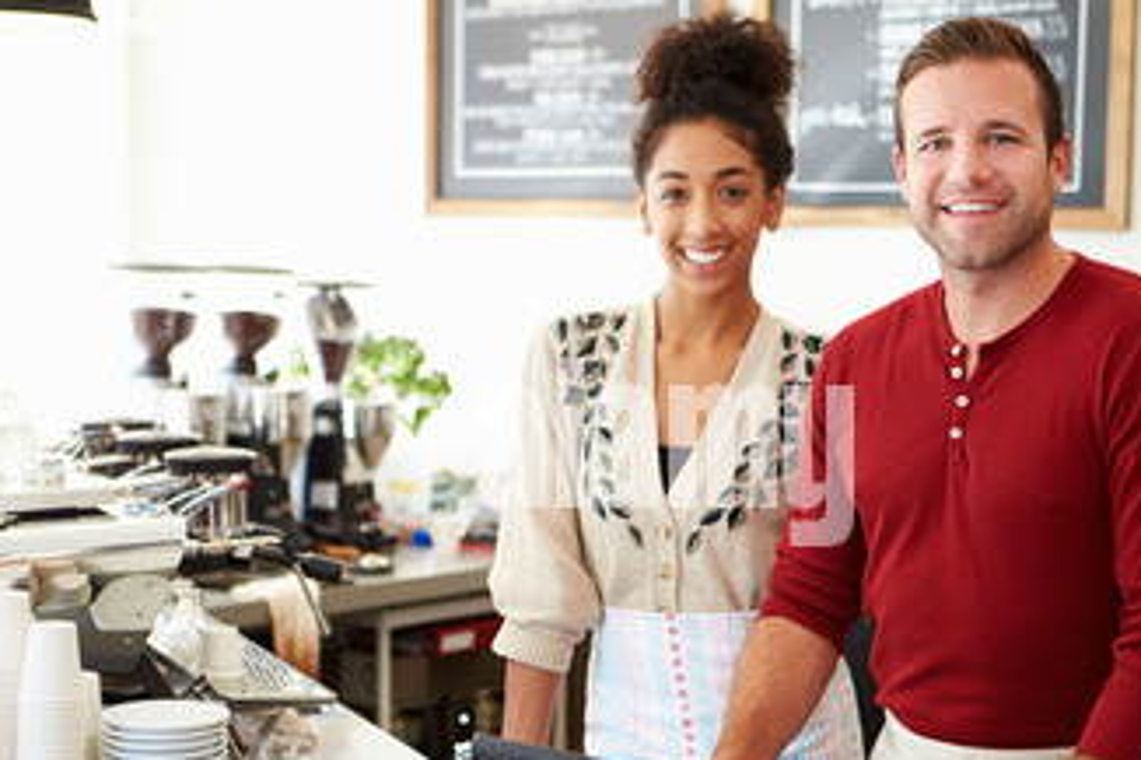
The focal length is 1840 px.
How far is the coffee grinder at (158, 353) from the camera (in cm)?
423.0
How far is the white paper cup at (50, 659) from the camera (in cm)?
208.4
